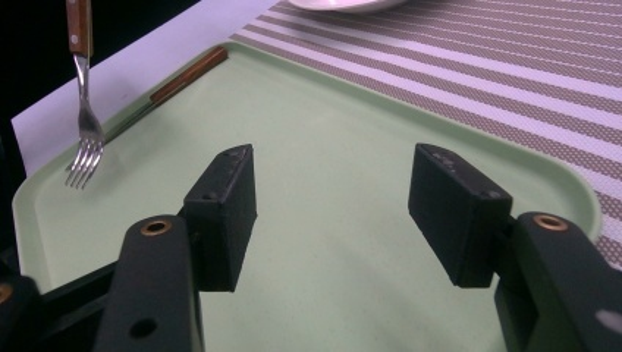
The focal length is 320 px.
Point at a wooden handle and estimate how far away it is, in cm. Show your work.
Position in the image: (216, 55)
Endpoints: (153, 100), (225, 50)
Span in the image = sqrt((225 - 153)**2 + (100 - 50)**2) = 88 px
True span ~ 9.5 cm
Distance from the camera = focal length * true span / span in the image = 320 * 9.5 / 88 = 34.5 cm
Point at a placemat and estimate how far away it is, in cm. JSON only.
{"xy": [508, 65], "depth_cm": 23.0}
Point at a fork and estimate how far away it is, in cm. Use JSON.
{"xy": [81, 169], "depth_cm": 28.8}
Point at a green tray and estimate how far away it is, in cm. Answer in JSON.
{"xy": [346, 289], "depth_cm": 16.2}
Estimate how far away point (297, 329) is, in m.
0.157
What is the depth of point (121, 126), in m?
0.331
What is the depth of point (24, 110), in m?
0.441
